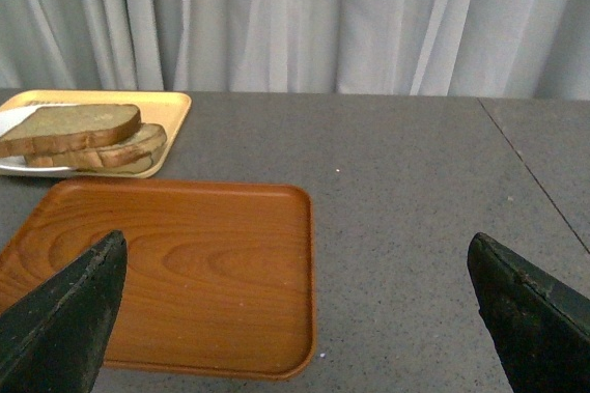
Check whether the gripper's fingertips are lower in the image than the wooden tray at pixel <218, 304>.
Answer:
Nope.
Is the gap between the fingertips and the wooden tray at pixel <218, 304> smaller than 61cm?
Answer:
Yep.
